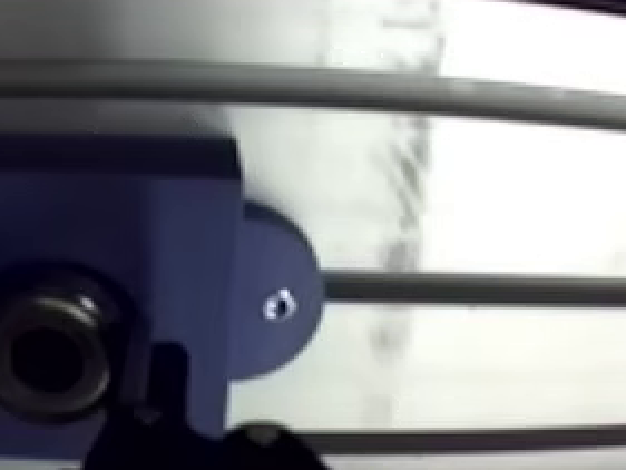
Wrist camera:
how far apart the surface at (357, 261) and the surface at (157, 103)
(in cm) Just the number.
6.2
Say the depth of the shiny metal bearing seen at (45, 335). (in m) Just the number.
0.171
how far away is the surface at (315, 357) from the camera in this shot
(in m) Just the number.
0.219
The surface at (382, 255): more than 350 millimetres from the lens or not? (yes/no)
No.
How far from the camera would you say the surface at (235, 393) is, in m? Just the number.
0.221
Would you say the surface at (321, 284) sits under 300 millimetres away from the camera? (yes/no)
Yes.
